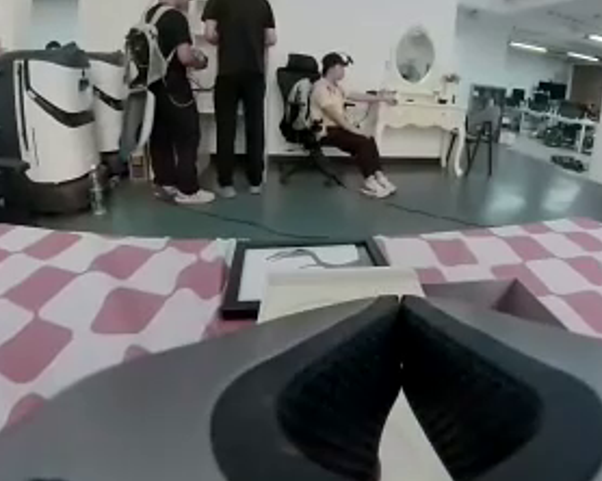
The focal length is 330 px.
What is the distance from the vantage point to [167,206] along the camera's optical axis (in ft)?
7.881

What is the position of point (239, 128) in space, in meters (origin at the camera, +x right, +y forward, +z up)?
(-0.582, 2.897, 0.964)

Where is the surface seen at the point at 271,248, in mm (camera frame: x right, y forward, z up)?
(-43, 506, -11)

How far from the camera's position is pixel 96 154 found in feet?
7.847

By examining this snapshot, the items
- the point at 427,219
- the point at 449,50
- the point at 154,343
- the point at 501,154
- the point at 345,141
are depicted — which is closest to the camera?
the point at 154,343

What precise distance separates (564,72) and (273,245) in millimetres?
7421

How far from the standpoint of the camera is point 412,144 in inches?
130.95

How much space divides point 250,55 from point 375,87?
4.694 ft

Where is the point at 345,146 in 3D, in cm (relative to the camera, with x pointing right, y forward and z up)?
(33.8, 255.3, 74.2)

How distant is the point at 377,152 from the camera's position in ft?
8.454

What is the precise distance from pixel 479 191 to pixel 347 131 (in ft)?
4.552

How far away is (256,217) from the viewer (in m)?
2.290

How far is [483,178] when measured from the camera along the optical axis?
3.053 meters

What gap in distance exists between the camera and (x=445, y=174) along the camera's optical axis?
318.9 cm

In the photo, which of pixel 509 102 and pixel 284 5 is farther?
pixel 509 102

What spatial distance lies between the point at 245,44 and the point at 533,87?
5973mm

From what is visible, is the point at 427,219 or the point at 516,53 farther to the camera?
the point at 516,53

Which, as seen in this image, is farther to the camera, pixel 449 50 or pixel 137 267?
pixel 449 50

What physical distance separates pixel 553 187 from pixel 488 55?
3.554 m

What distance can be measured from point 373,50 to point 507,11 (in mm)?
3059

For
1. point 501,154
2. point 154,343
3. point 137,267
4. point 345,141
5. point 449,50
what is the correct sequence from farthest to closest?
point 501,154 → point 449,50 → point 345,141 → point 137,267 → point 154,343

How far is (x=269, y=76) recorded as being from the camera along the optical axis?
9.466ft

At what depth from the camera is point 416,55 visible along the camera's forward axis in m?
2.883
